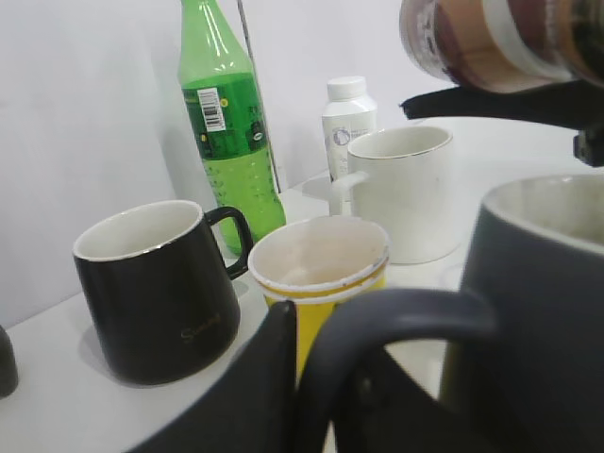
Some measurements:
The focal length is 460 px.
Prompt: Depth to the spot at pixel column 238, row 139, please. Measure in millimeters. Digits only.
Response: 378

Prompt: What's the camera's distance to the spot at pixel column 34, row 246, in millimeters? Digits only.
Response: 389

Prompt: Tell me the distance from the camera to the spot at pixel column 425, row 162. Measure in millimeters. Digits only.
Response: 336

Prompt: What distance separates the spot at pixel column 310, row 434 from the camera, in millimeters? Digits only.
Response: 86

Prompt: What's the depth of the spot at pixel column 243, row 177 in this frame, in millimeters? Digits only.
Response: 391

